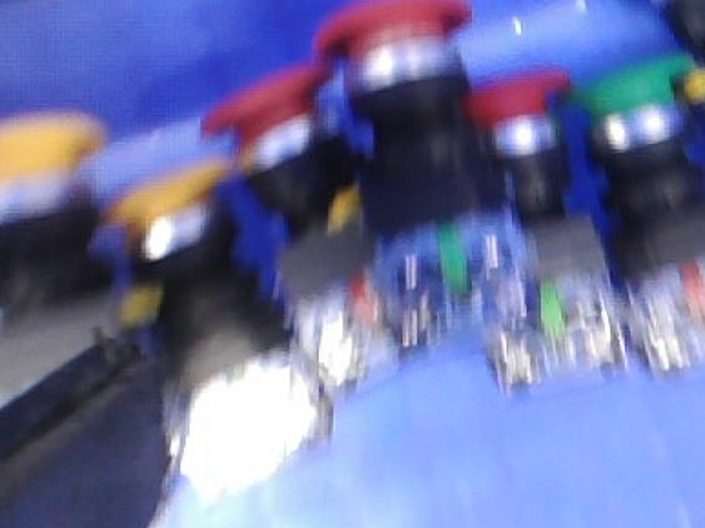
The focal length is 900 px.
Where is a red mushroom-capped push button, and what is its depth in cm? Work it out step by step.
Pixel: (403, 13)
Endpoints: (315, 39), (467, 1)
Size in the image = sqrt((467 - 315)^2 + (39 - 1)^2) = 157 px
Real size: about 3.5 cm
Distance from the camera = focal length * real size / size in the image = 900 * 3.5 / 157 = 20.1 cm
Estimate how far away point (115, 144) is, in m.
0.239
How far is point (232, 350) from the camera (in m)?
0.208
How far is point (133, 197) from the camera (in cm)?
20.2
